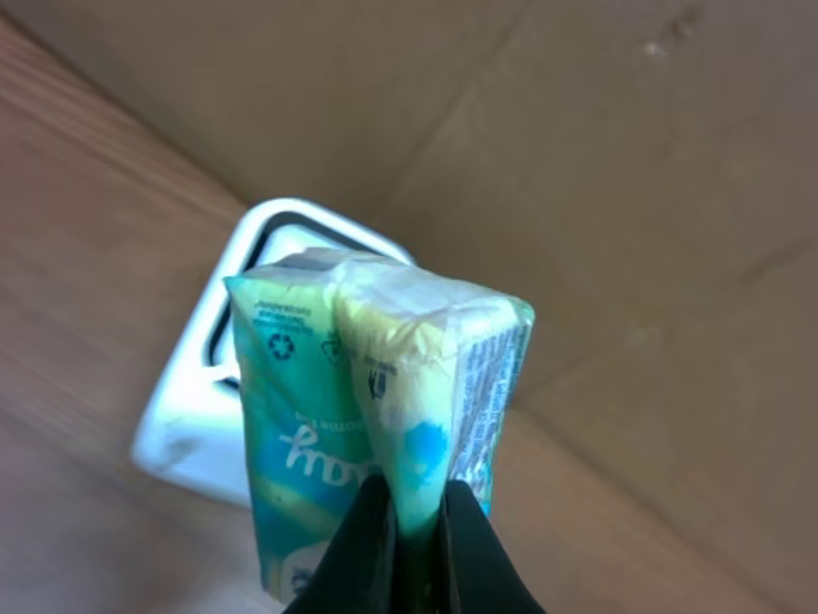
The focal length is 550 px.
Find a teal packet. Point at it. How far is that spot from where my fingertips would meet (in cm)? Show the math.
Where the fingertips would meet: pixel (430, 507), depth ≈ 9.5 cm
Teal packet: pixel (380, 347), depth ≈ 8.6 cm
Ahead = object depth - fingertip depth = 8.6 - 9.5 = -0.9 cm
Right of the fingertips ≈ -0.8 cm
Down from the fingertips ≈ -2.8 cm
Total distance = √(ahead² + right² + down²) = √((-0.9)² + (-0.8)² + (-2.8)²) = 3.0 cm
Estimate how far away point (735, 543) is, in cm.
36.2
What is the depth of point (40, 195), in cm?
28.9
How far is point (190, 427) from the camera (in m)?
0.220
